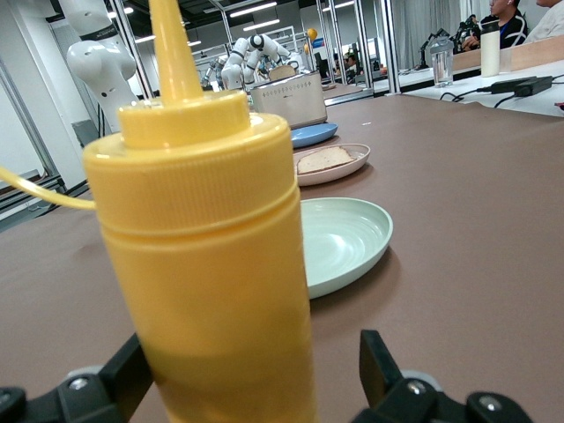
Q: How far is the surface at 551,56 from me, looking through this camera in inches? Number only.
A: 52.1
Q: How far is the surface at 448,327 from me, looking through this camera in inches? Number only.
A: 8.8
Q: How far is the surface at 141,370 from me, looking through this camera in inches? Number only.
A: 5.1
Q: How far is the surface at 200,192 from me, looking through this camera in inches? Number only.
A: 3.4
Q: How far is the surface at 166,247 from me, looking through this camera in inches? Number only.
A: 3.6
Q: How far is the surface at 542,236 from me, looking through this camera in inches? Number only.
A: 11.5
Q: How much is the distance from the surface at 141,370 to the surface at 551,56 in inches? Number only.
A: 69.1
